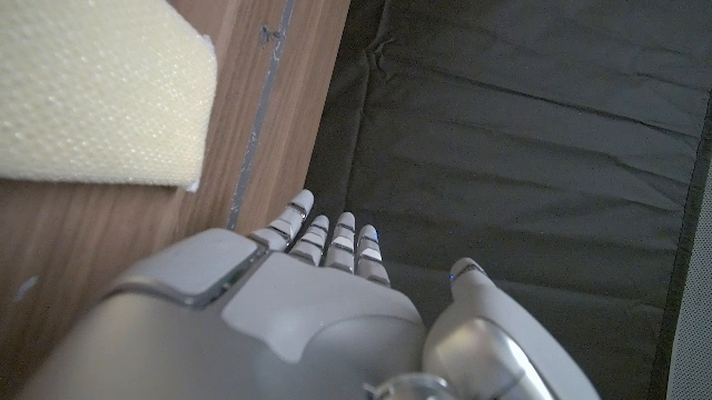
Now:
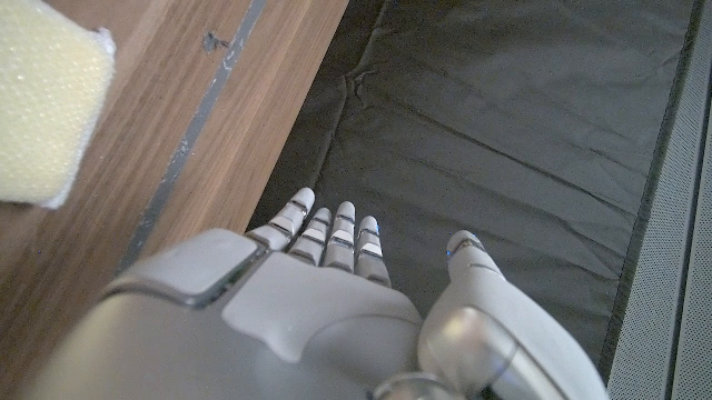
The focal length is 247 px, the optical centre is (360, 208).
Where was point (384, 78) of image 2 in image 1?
[404, 44]
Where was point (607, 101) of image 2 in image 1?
[655, 16]
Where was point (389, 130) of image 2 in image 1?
[416, 96]
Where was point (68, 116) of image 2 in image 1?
[199, 111]
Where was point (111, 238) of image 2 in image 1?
[216, 221]
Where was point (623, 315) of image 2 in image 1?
[691, 246]
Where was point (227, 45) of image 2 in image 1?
[277, 35]
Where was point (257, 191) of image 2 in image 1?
[301, 177]
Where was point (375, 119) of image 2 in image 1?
[400, 88]
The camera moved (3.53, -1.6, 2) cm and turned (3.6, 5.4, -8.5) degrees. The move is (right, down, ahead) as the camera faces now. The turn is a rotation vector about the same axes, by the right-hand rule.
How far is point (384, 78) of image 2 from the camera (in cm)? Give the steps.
Same point in image 1: (404, 44)
Lens distortion: small, but non-square pixels can throw off triangulation
Depth ≈ 53.3 cm
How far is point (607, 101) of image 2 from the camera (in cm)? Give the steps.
Same point in image 1: (655, 16)
Lens distortion: small, but non-square pixels can throw off triangulation
Depth ≈ 62.0 cm
